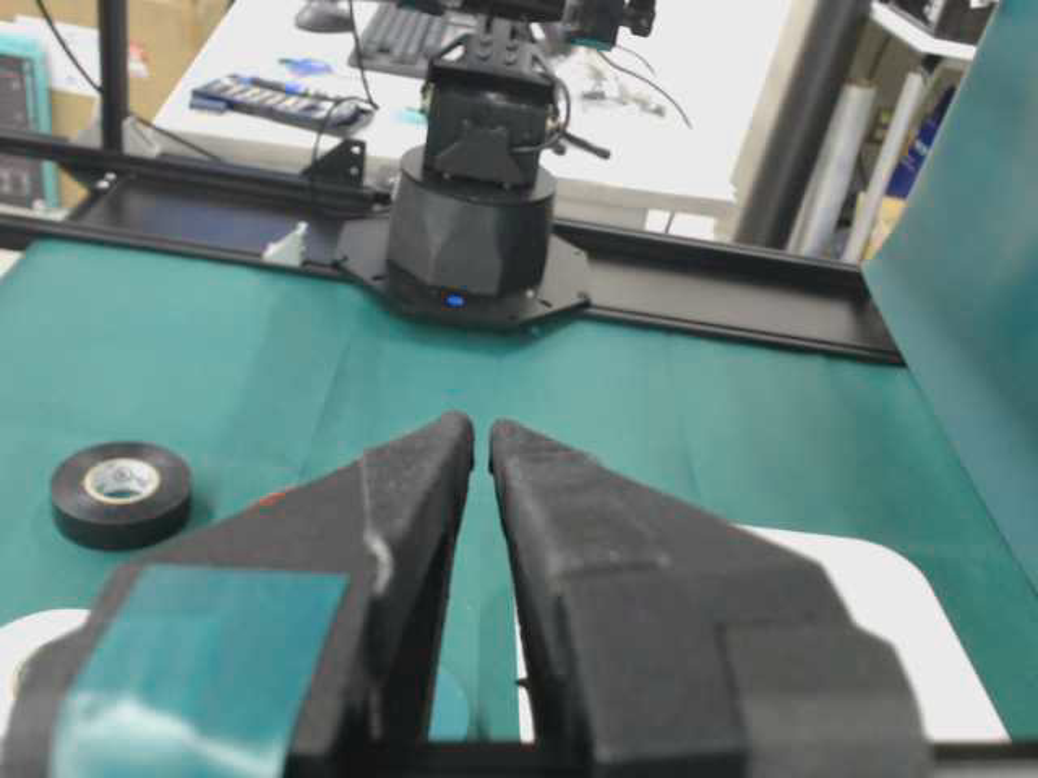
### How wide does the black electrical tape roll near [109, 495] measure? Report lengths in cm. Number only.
6.5

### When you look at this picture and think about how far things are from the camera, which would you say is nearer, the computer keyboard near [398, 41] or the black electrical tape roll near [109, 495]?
black electrical tape roll

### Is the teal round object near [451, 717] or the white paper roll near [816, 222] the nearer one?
teal round object

